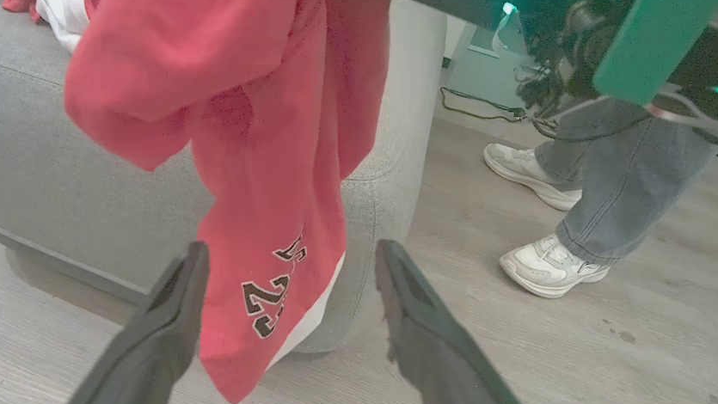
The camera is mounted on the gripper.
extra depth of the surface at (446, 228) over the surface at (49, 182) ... 56.3 cm
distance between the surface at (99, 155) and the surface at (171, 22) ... 33.0 cm
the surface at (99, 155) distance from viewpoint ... 38.7 cm
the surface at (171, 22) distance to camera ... 12.5 cm
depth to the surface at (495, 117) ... 157.1 cm
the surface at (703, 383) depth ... 81.5 cm
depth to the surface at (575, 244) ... 84.9 cm
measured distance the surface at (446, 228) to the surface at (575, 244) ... 25.1 cm
